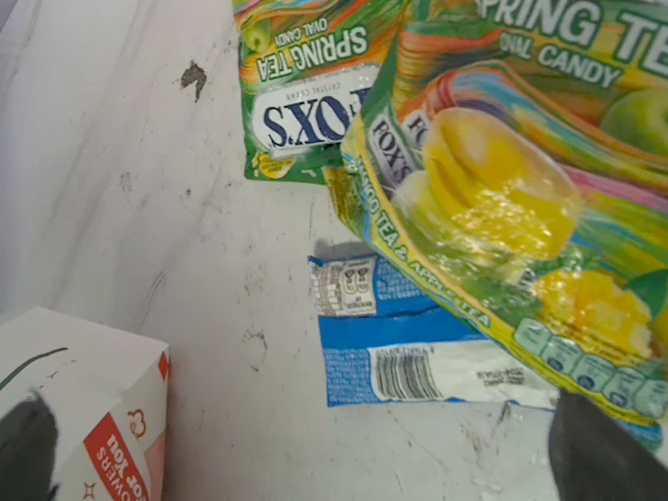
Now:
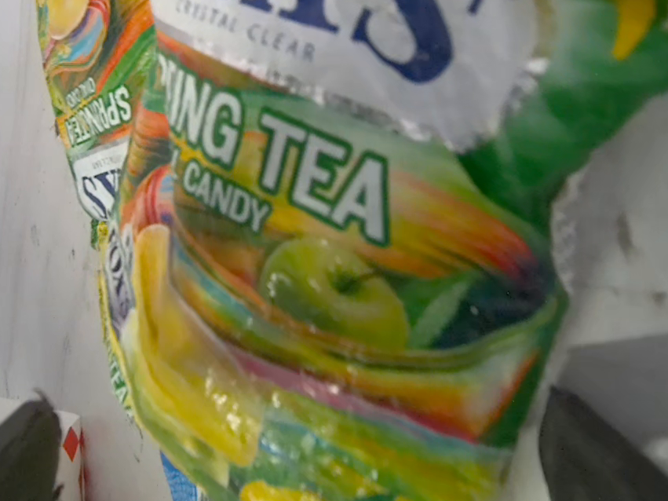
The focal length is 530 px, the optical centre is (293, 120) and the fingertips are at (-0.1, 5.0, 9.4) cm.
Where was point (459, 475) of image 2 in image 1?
out of view
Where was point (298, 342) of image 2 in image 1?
[625, 161]
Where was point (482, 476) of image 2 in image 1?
out of view
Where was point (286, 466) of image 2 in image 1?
[590, 254]
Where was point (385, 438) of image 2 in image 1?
out of view
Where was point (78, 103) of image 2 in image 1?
[293, 41]
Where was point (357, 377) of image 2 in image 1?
[667, 184]
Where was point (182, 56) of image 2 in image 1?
out of view
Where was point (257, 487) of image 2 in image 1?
[556, 274]
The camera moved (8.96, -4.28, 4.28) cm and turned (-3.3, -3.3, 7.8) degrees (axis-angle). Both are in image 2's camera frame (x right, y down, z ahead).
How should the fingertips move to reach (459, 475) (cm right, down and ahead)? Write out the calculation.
Same point in image 1: out of view, so can't triangulate
Depth: about 8.4 cm
Right of the camera: about 2.6 cm
Down from the camera: about 5.3 cm
From the fingertips = (right, down, depth) - fingertips = (2.6, 5.3, 8.4) - (-0.1, 5.0, 9.4) = (2.7, 0.3, -1.0) cm
Would closing now pinch that exact spot? maybe
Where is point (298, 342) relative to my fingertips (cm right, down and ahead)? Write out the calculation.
Same point in image 1: (625, 161)
Lens distortion: small
Without the rotation = (625, 161) rotated by (3.3, 3.3, -7.8) degrees = (669, 82)
Parallax in x = 669 - 298 = 371 px
Pixels from centre = 669 - 293 = 376 px
Depth = (focal length * move right - pixels from centre * move ahead) / parallax = (530 * 8.96 - 376 * 4.28) / 371 = (4748.8 - 1609.28) / 371 = 3139.52 / 371 = 8.5 cm
Right of the camera: about 0.1 cm
Down from the camera: about 3.3 cm
From the fingertips = (right, down, depth) - fingertips = (0.1, 3.3, 8.5) - (-0.1, 5.0, 9.4) = (0.2, -1.7, -0.9) cm
Would closing now pinch that exact spot? no
